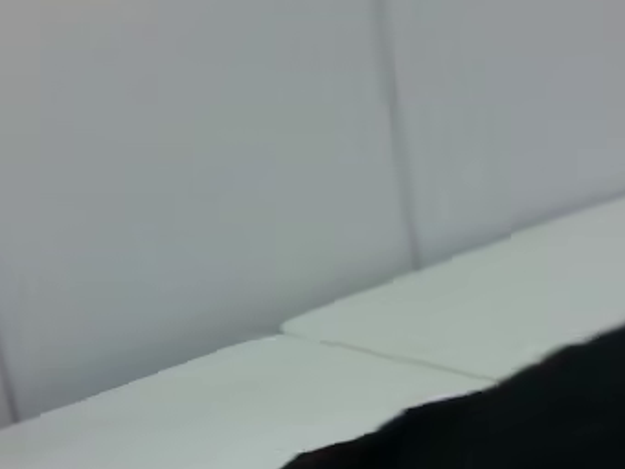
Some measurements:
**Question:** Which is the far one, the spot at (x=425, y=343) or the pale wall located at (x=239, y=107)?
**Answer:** the pale wall located at (x=239, y=107)

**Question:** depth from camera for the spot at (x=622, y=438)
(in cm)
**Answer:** 59.1 cm

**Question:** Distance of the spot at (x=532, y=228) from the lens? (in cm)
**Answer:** 113.8 cm

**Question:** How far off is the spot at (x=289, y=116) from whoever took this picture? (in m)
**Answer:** 0.993 m

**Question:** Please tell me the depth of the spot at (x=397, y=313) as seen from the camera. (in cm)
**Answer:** 92.7 cm

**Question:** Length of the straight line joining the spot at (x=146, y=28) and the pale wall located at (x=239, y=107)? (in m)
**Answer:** 0.105 m

